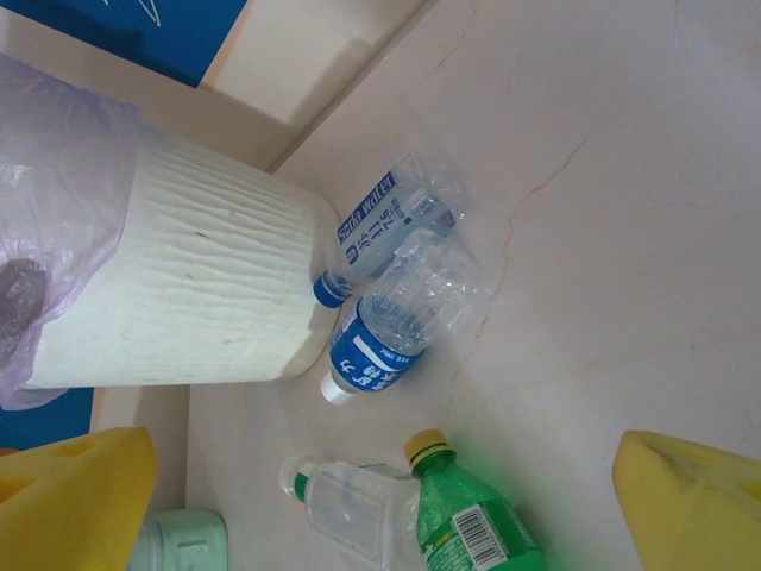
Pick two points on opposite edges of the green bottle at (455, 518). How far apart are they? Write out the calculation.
Physical span ≈ 5.4 cm
Edges: (418, 543), (496, 492)
Apparent span = √((496 − 418)² + (543 − 492)²) = 93 px
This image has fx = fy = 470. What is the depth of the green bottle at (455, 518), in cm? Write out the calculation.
Depth = focal length × physical span ÷ apparent span = 470 × 5.4 ÷ 93 = 27.3 cm
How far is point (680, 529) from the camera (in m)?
0.075
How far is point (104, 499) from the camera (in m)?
0.079
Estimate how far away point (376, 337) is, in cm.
33.1
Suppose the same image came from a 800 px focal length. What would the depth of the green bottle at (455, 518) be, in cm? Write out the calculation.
Depth = focal length × physical span ÷ apparent span = 800 × 5.4 ÷ 93 = 46.5 cm
